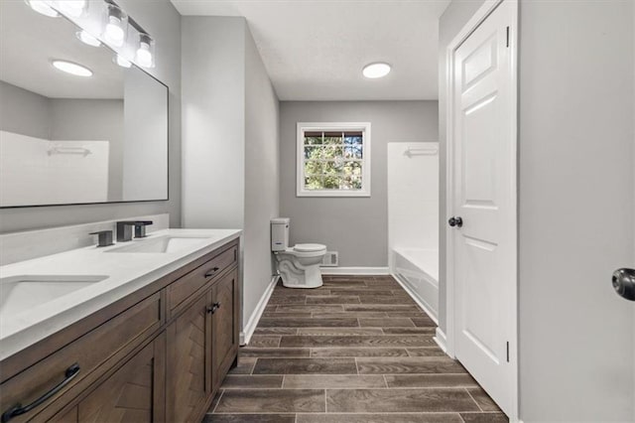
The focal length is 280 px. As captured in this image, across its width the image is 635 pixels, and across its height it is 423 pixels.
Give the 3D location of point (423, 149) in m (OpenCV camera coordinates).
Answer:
(1.48, -0.87, 3.96)

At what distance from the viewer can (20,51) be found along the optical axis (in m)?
1.03

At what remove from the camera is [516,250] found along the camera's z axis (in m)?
1.27

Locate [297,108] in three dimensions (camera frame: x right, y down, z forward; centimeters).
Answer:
(-29, -145, 398)

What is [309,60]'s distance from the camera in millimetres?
2773

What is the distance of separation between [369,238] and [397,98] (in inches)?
77.2

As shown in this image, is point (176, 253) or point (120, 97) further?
point (120, 97)

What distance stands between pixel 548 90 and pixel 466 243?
2.94ft

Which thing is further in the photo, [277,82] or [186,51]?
[277,82]

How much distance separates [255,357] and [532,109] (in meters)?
2.02

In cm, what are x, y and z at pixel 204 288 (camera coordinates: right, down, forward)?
(-50, 34, 126)

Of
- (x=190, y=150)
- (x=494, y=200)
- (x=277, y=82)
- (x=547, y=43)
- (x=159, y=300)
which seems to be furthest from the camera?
(x=277, y=82)

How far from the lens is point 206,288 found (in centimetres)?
128

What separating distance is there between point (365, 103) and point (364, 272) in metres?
2.36

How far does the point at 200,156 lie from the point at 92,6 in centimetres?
95

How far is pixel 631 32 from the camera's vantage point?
782 mm

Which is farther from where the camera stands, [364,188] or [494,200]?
[364,188]

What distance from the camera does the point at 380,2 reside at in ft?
6.51

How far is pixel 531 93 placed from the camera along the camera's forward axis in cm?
118

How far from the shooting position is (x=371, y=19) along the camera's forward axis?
2.16 m

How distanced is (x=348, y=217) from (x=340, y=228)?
0.62 feet

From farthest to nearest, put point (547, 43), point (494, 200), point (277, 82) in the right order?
point (277, 82)
point (494, 200)
point (547, 43)

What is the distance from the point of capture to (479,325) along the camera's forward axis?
157 centimetres
